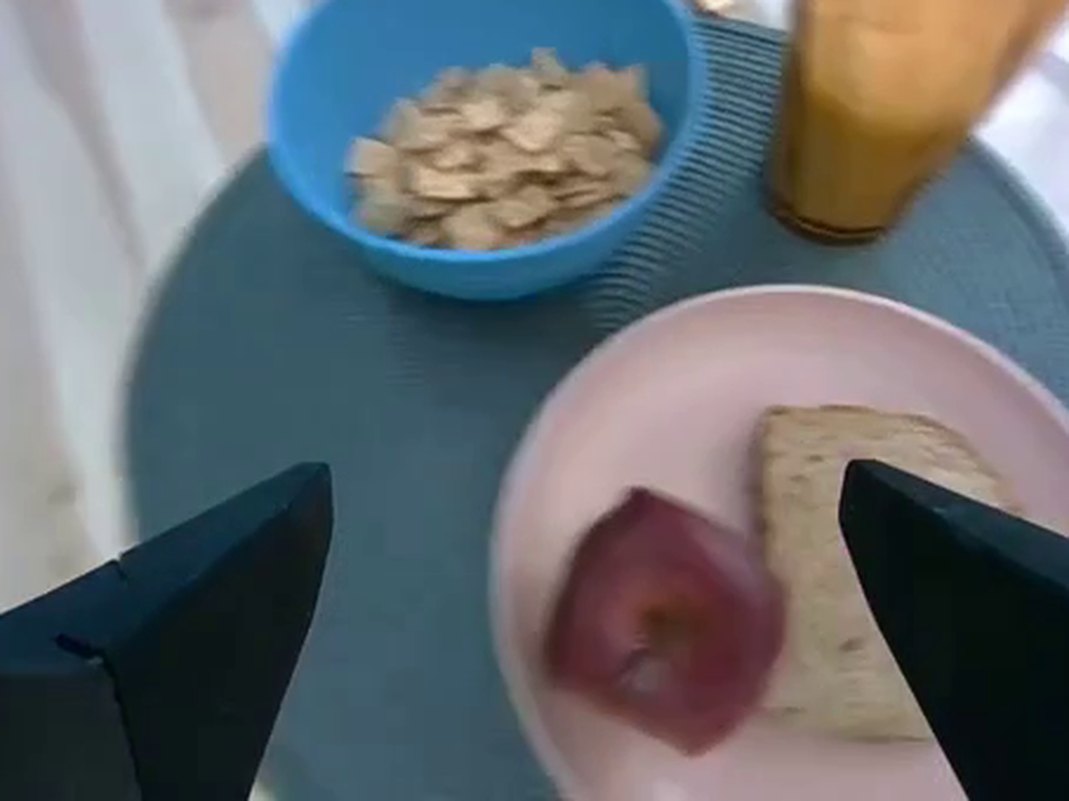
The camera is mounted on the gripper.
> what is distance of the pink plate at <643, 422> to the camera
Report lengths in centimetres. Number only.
27.1
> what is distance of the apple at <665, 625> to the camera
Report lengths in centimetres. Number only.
18.0
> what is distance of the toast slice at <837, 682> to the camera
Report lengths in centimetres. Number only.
22.3
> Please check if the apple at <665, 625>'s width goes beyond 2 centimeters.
Yes.
